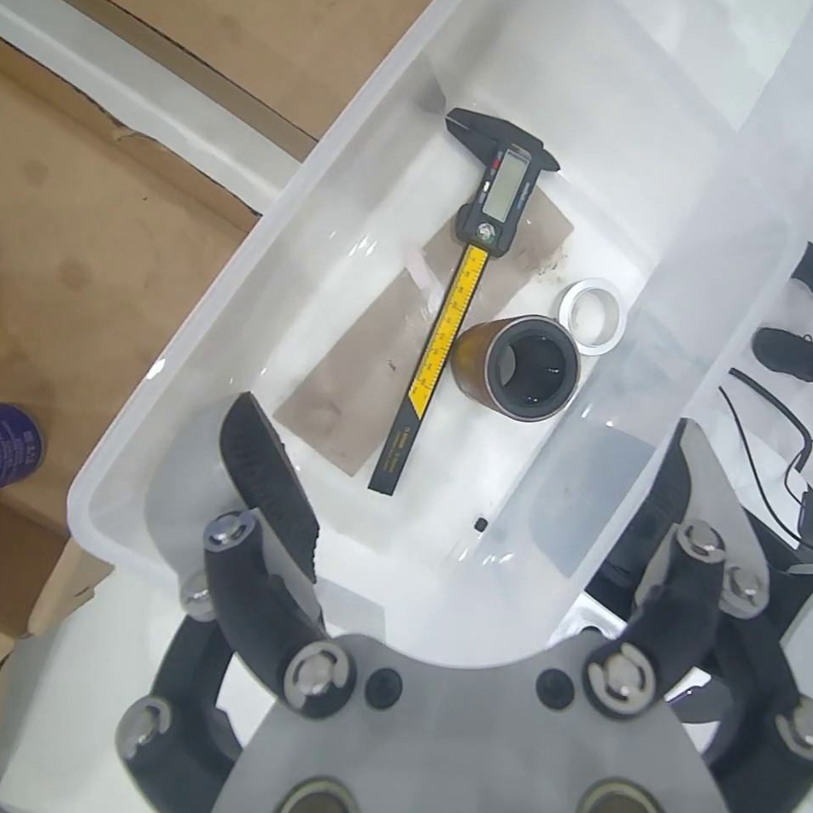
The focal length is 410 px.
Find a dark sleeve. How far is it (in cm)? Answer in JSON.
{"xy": [527, 366], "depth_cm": 24.6}
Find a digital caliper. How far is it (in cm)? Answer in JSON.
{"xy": [476, 271], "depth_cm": 24.7}
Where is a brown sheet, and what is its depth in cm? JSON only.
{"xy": [338, 410], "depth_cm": 24.6}
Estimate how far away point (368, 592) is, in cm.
26.1
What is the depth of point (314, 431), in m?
0.243
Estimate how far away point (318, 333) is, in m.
0.239
